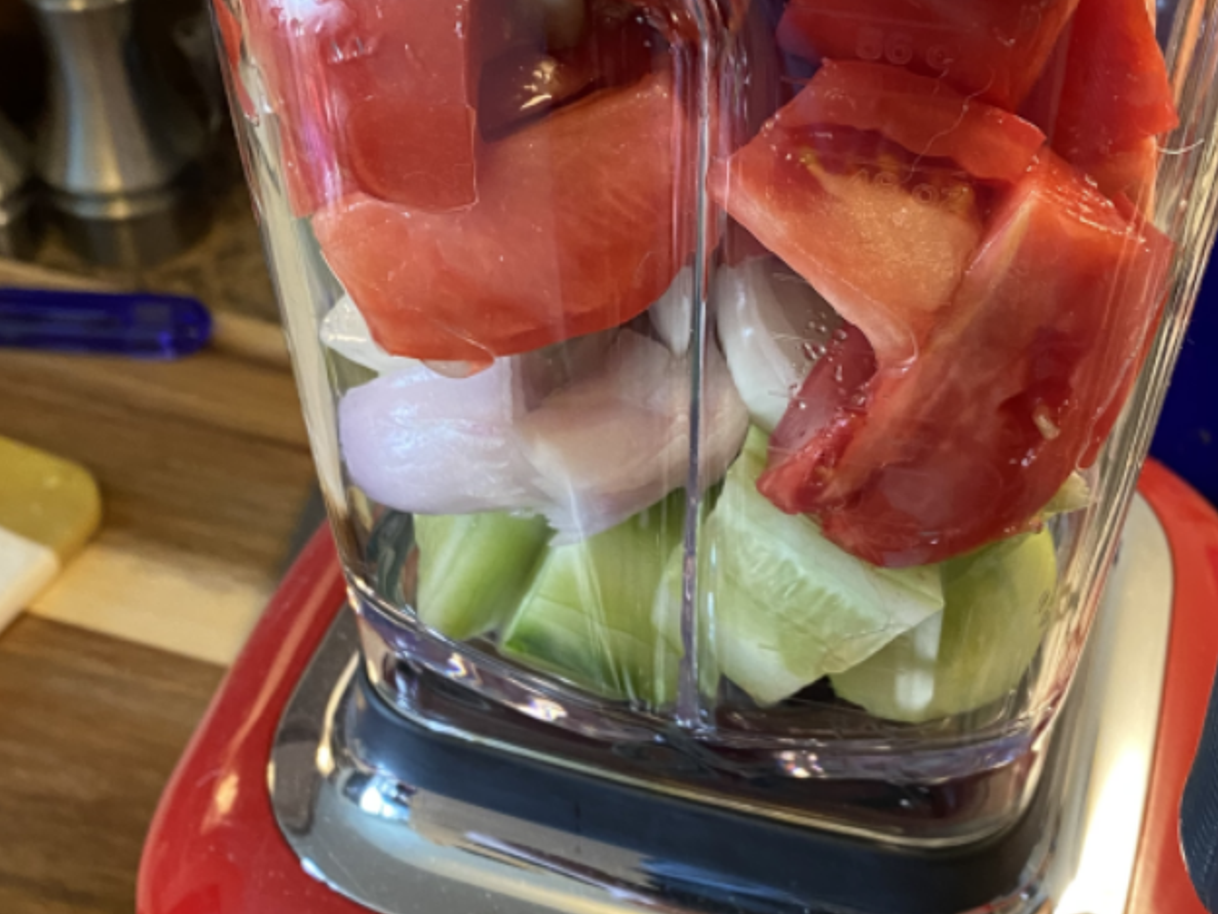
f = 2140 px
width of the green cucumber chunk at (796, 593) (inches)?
1.3
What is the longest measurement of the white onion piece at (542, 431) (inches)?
2.3
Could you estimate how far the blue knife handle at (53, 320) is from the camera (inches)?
21.2
